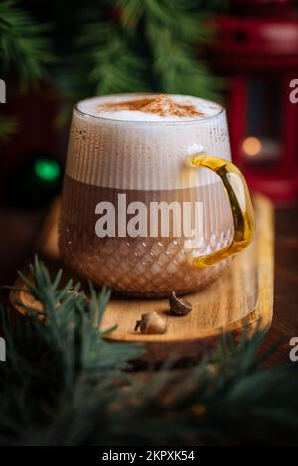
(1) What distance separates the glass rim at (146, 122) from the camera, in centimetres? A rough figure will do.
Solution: 50 centimetres, roughly.
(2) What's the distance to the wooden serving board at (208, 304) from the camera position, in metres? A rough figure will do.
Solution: Roughly 0.53 metres from the viewpoint.
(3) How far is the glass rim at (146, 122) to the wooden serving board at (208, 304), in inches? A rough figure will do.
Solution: Looks like 4 inches.
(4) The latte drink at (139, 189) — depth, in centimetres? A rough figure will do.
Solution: Looks like 51 centimetres.
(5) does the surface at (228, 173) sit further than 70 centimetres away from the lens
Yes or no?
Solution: No
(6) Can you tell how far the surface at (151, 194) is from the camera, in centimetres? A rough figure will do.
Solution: The camera is 51 centimetres from the surface at (151, 194).
